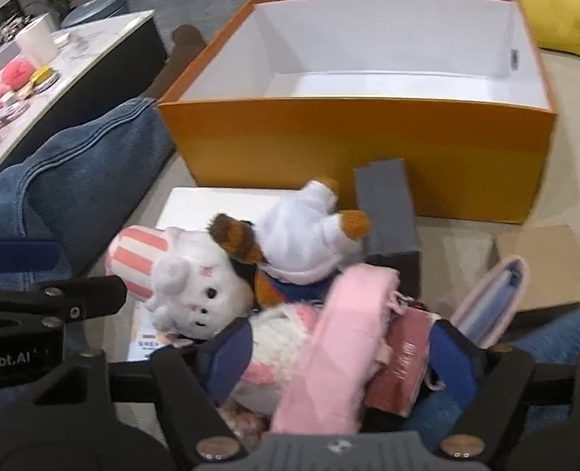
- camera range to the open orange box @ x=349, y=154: 308 millimetres
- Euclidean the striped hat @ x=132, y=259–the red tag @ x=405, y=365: 193 millimetres
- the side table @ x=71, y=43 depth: 958 millimetres
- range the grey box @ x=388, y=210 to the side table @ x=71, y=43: 1100 millimetres
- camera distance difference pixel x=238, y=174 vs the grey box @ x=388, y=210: 102 millimetres
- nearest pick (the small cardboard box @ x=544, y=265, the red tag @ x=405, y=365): the red tag
